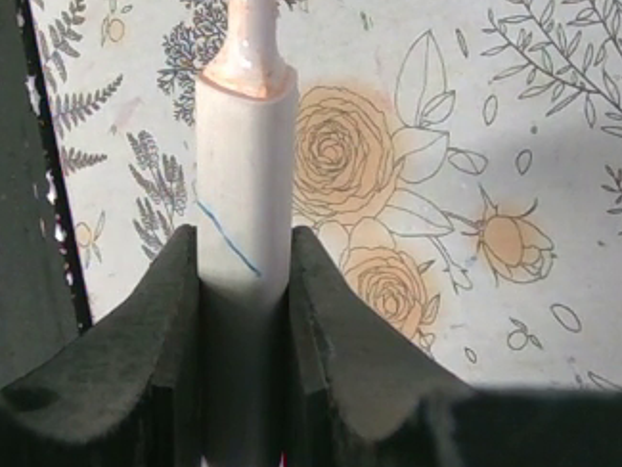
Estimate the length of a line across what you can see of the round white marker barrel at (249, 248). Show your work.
Physical size ~ 1.3 cm
Edge pixels: (198, 246), (290, 250)
Apparent size = sqrt((290 - 198)**2 + (250 - 246)**2) = 92 px
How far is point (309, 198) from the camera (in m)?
0.24
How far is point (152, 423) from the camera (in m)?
0.06
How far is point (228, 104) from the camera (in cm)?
10.2
